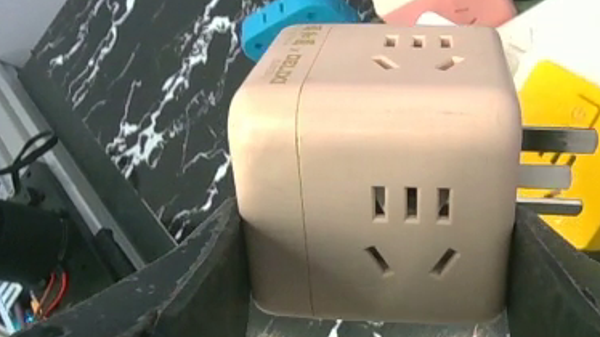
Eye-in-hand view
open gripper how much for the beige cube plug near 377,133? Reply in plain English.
From the image, the width of the beige cube plug near 377,133 is estimated at 0.055 m.
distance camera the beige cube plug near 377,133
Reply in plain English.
The range from the camera to the beige cube plug near 377,133 is 0.117 m.
